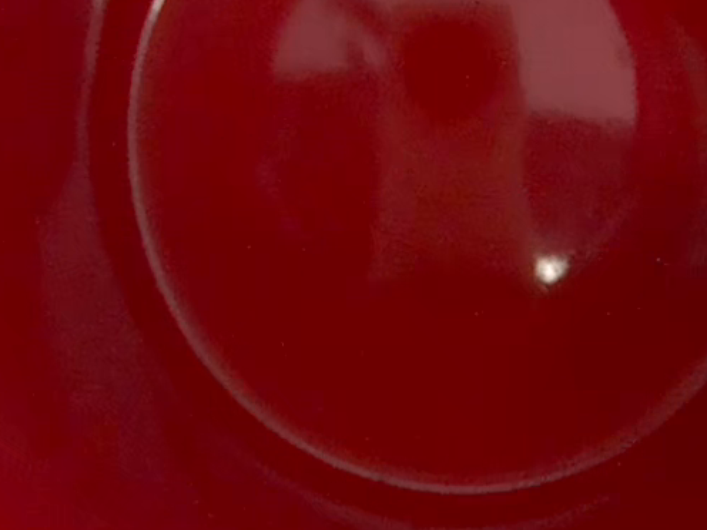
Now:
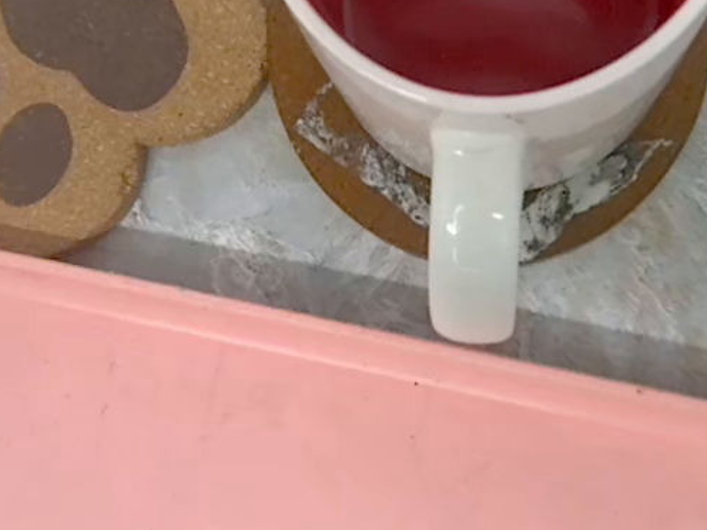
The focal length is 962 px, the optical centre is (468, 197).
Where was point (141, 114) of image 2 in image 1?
out of view
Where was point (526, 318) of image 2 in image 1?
out of view
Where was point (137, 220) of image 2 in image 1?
out of view
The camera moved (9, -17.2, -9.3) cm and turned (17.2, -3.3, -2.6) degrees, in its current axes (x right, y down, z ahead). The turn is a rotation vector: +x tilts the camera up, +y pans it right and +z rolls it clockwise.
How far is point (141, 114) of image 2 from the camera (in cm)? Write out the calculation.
In image 1: out of view, so can't triangulate
Estimated depth ≈ 25.0 cm
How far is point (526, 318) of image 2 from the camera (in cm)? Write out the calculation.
In image 1: out of view, so can't triangulate
Estimated depth ≈ 24.1 cm
